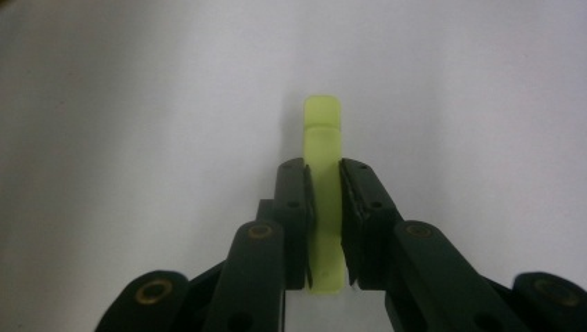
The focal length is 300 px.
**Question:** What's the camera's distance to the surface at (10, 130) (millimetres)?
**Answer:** 105 millimetres.

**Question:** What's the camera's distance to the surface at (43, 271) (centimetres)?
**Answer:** 10 centimetres.

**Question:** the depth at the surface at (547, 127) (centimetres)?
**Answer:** 13 centimetres.

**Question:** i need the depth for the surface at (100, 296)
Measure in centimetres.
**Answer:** 10 centimetres.

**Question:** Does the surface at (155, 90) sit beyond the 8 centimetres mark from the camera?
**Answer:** Yes.

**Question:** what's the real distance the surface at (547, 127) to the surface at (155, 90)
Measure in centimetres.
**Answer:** 16 centimetres.

